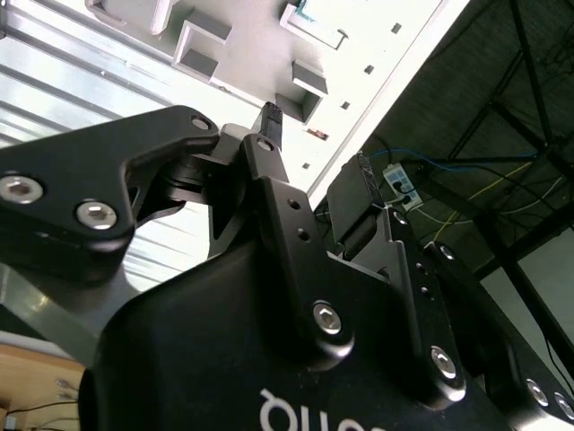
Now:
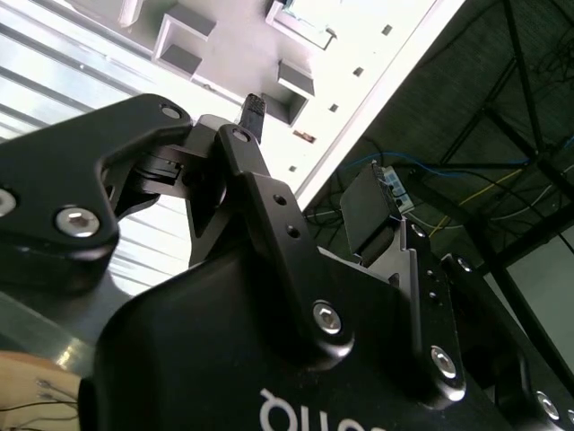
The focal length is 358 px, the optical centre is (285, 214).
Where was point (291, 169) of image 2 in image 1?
[305, 166]
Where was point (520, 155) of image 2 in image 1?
[529, 148]
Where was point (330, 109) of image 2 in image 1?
[342, 106]
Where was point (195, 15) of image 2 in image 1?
[211, 20]
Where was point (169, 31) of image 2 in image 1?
[189, 37]
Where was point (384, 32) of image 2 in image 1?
[393, 31]
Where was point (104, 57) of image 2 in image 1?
[124, 62]
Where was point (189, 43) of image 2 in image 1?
[206, 47]
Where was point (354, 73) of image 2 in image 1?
[365, 70]
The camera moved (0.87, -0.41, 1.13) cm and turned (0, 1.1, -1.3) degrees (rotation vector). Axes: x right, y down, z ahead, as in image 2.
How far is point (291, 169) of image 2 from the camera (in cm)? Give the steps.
Match in image 1: (305, 166)
Lens distortion: small
Corrected for the turn = (305, 166) rotated by (0, -1.1, 1.3) degrees = (299, 166)
Shift in x = 299 - 291 = 8 px, too small to triangulate
Estimated depth ~ 39.1 cm
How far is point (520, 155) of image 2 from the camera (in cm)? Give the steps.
Match in image 1: (529, 148)
Lens distortion: small
Corrected for the turn = (529, 148) rotated by (0, -1.1, 1.3) degrees = (520, 154)
Shift in y = 154 - 155 = -1 px, too small to triangulate
Estimated depth ~ 130.3 cm
